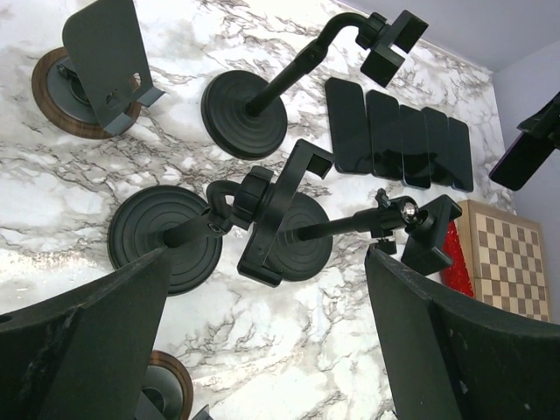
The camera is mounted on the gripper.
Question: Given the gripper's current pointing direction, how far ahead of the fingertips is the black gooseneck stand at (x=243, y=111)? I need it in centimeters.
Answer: 27.2 centimeters in the pointing direction.

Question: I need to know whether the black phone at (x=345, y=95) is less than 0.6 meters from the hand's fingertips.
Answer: Yes

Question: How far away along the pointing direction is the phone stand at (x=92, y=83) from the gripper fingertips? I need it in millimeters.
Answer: The phone stand at (x=92, y=83): 166 millimeters.

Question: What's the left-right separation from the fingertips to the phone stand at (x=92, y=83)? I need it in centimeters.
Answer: Close to 14.2 centimeters to the left.

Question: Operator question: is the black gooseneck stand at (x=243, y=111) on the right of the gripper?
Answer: No

